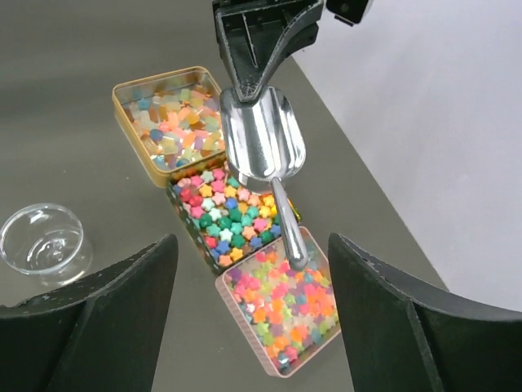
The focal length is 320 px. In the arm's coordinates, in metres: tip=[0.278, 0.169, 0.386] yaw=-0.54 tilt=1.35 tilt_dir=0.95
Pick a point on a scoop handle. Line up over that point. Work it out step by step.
Scoop handle: at (292, 238)
Spot straight below the gripper: (167, 320)
Gap right in the image ≈ 0.030 m
Gap up in the image ≈ 0.011 m
Image right, in the arm's axes = (cos(yaw), sin(yaw)) = (cos(-0.54), sin(-0.54)) = (0.858, -0.514)
Image up, in the arm's axes = (-sin(yaw), cos(yaw)) = (0.514, 0.858)
Move = gap right × image right + gap up × image up = 0.030 × (0.858, -0.514) + 0.011 × (0.514, 0.858) = (0.031, -0.006) m
Target = tip + move = (0.278, 0.169) + (0.031, -0.006) = (0.309, 0.163) m
Length of the move = √(0.031² + (-0.006)²) = 0.032 m
Already lined up (within 0.02 m)? 0.032 ≥ 0.02, so no
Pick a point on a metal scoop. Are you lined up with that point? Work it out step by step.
Metal scoop: at (265, 150)
Spot straight below the gripper: (167, 320)
Gap right in the image ≈ 0.023 m
Gap up in the image ≈ 0.084 m
Image right, in the arm's axes = (cos(yaw), sin(yaw)) = (cos(-0.54), sin(-0.54)) = (0.858, -0.514)
Image up, in the arm's axes = (-sin(yaw), cos(yaw)) = (0.514, 0.858)
Move = gap right × image right + gap up × image up = 0.023 × (0.858, -0.514) + 0.084 × (0.514, 0.858) = (0.063, 0.060) m
Target = tip + move = (0.278, 0.169) + (0.063, 0.060) = (0.341, 0.229) m
Length of the move = √(0.063² + 0.060²) = 0.087 m
Lined up (within 0.02 m)? 0.087 ≥ 0.02, so no
